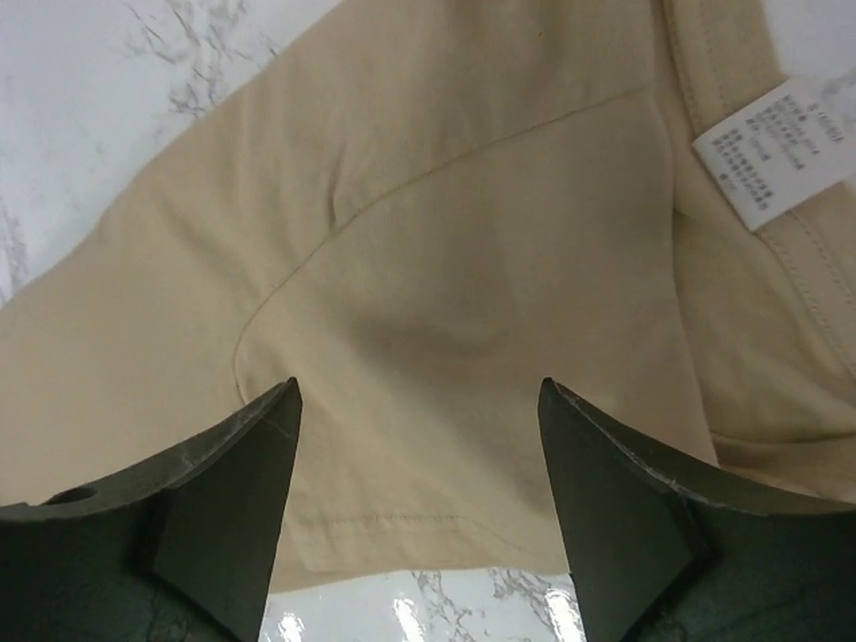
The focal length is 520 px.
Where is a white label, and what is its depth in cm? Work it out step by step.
Location: (785, 147)
Edges: (751, 103), (809, 197)
Span in the image = √((809 - 751)² + (197 - 103)²) = 110 px
Real span ≈ 3.1 cm
Depth = focal length × real span / span in the image = 520 × 3.1 / 110 = 14.7 cm
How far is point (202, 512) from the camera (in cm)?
8.4
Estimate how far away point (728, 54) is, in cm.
14.6
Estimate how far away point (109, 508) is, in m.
0.065
